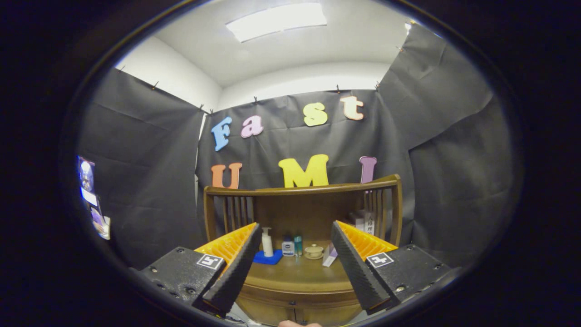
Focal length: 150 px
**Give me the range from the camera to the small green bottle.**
The depth is 22.0 inches.

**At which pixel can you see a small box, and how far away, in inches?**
[329, 255], 17.4 inches

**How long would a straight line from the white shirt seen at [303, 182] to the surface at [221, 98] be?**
This image doesn't seem to have a white shirt in it.

